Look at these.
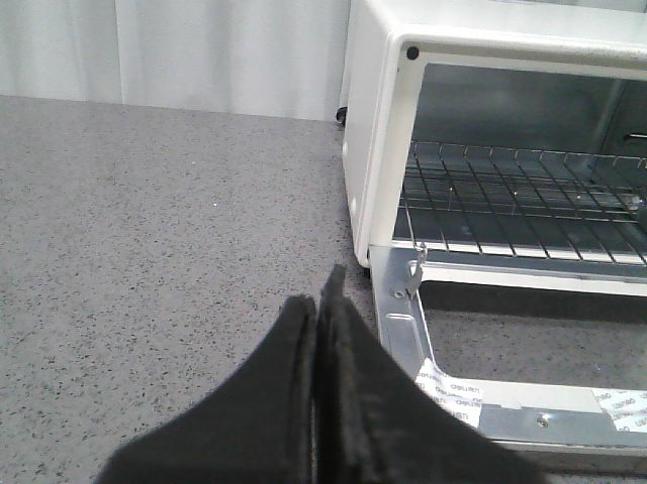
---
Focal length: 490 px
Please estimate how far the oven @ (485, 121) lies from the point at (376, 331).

About 31.0 cm

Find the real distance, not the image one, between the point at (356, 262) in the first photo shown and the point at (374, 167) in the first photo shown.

About 10.9 cm

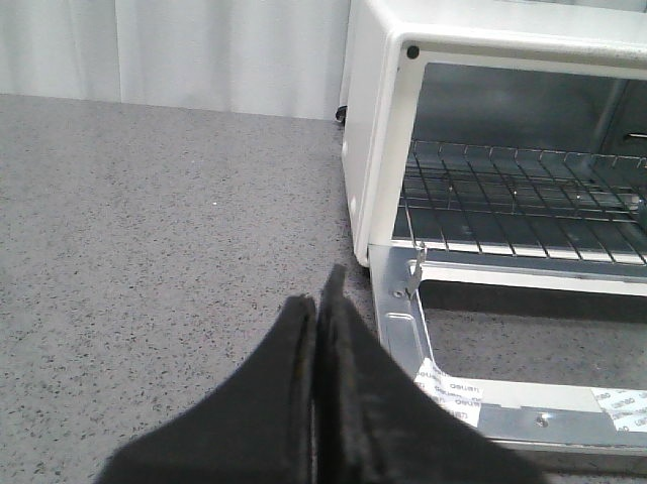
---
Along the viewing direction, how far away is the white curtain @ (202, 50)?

About 69.0 cm

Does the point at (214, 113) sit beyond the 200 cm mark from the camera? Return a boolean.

False

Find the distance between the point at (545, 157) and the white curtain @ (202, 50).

About 46.7 cm

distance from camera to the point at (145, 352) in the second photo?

About 33.0 cm

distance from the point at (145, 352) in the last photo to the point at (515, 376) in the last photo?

About 25.0 cm

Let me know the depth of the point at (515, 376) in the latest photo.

About 33.9 cm

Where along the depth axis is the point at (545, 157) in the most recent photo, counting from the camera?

About 56.3 cm

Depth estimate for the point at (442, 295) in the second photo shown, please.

About 40.6 cm

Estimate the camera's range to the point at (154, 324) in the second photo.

About 35.3 cm

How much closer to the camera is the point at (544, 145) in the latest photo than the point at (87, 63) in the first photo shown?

13.0 cm

